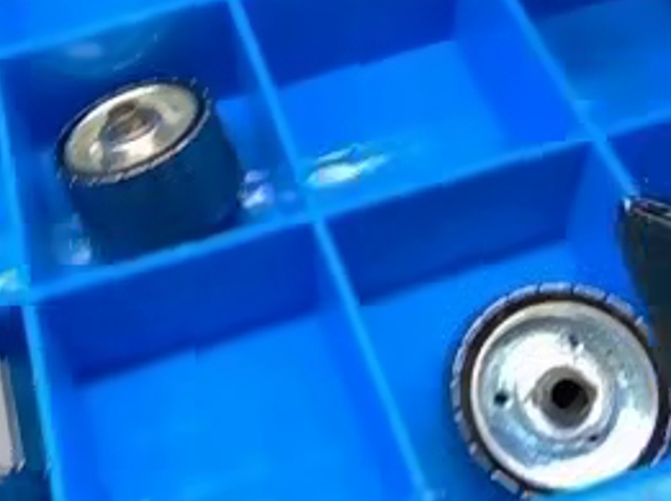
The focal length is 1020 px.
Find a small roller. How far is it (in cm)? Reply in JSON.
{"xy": [147, 158], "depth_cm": 19.1}
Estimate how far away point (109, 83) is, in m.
0.214
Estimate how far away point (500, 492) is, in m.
0.169
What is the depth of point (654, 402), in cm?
16.0
